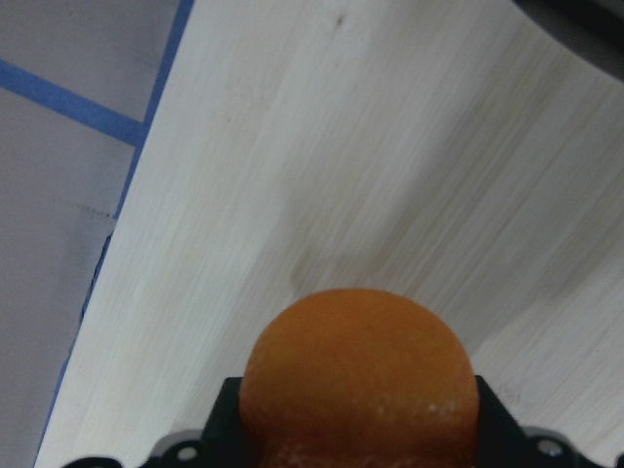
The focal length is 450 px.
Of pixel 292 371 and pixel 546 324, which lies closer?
pixel 292 371

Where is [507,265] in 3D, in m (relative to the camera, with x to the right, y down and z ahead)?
(0.081, 0.014, 0.190)

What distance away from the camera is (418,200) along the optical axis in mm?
183

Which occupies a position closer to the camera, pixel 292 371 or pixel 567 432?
pixel 292 371

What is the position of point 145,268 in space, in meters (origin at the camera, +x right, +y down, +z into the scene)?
(-0.077, 0.016, 0.204)

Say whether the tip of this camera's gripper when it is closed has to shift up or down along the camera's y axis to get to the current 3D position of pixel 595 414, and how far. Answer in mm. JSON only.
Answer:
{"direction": "down", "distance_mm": 28}

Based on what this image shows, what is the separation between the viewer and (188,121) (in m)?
0.182

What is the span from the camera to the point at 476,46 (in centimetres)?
16.1

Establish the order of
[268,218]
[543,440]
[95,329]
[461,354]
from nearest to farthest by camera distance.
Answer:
1. [543,440]
2. [461,354]
3. [268,218]
4. [95,329]

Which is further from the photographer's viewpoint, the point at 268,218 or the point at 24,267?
the point at 24,267

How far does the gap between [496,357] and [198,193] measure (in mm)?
153

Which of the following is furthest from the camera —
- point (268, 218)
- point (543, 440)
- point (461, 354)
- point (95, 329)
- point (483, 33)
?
point (95, 329)

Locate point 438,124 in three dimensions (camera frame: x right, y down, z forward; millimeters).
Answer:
(47, -42, 172)

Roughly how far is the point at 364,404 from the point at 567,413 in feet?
0.515

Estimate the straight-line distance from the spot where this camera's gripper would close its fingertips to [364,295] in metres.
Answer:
0.043

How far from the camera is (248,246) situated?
19.7 centimetres

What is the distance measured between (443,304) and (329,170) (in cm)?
7.8

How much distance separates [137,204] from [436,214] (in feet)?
0.414

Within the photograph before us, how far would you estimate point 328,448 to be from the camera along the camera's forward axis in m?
0.107

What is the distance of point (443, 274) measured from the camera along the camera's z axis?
19.4 cm

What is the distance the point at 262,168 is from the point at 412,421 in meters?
0.114

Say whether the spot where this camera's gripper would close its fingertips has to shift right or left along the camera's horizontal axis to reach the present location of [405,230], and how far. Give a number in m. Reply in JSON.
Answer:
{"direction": "right", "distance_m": 0.025}

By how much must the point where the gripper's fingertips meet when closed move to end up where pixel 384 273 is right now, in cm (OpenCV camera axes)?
(1.8, -4.1, 3.5)

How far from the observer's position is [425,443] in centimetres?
11.2

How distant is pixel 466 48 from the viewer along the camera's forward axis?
0.530 ft

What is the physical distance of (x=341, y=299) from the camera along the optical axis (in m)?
0.140

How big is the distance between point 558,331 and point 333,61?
0.495 ft
